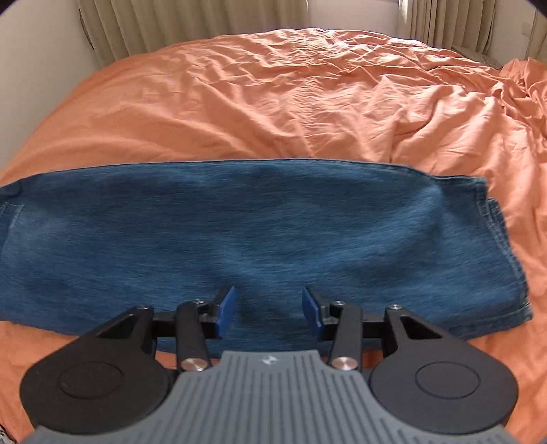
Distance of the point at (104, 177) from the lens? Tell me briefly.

Around 30.1 centimeters.

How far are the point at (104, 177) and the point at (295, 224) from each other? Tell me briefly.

Approximately 27.4 centimeters.

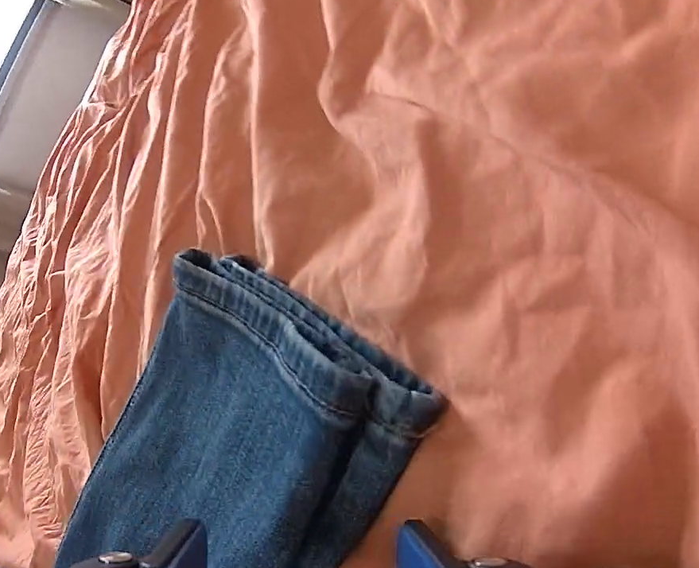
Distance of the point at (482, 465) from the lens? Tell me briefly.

Around 15.8 centimeters.

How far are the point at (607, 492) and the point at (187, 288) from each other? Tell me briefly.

Approximately 21.4 centimeters.

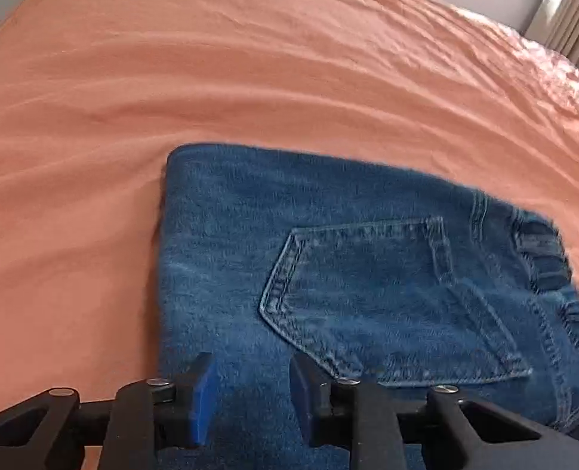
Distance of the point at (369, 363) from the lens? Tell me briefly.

Around 19.5 centimeters.

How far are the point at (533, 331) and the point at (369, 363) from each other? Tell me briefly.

Approximately 13.0 centimeters.

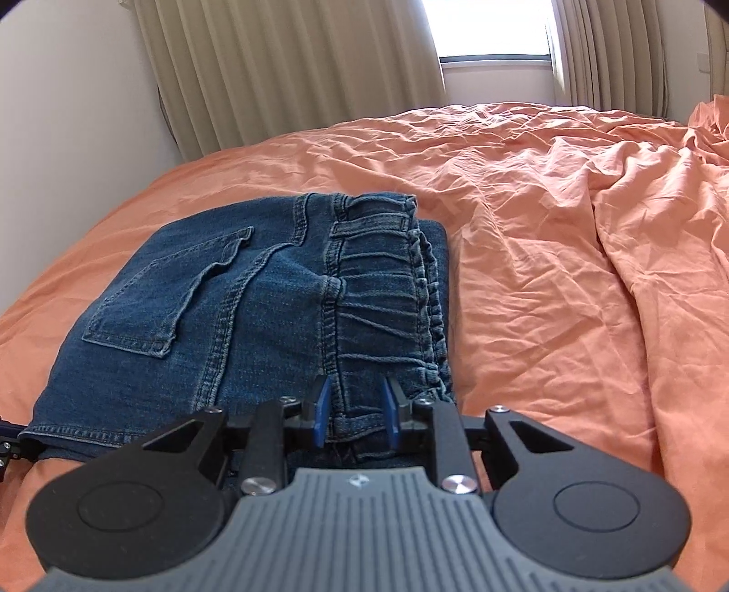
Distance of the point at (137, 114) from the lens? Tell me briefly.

Around 124.2 centimeters.

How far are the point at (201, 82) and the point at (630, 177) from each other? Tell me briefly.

Approximately 180.6 centimeters.

